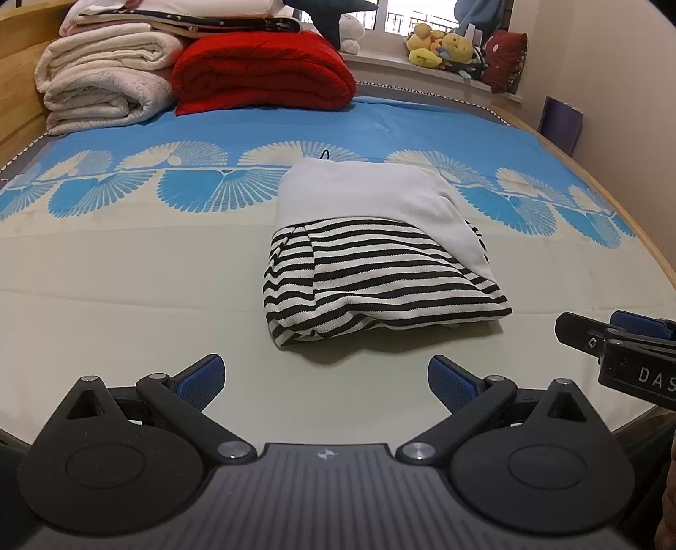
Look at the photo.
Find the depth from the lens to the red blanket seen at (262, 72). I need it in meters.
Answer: 0.752 m
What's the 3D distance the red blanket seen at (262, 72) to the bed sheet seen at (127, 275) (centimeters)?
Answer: 72.7 cm
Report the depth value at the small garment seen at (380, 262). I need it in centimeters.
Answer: 30.5 cm
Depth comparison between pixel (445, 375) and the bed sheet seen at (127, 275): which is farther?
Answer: The bed sheet seen at (127, 275)
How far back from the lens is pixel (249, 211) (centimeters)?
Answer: 46.6 cm
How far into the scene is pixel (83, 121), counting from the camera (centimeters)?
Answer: 72.5 cm
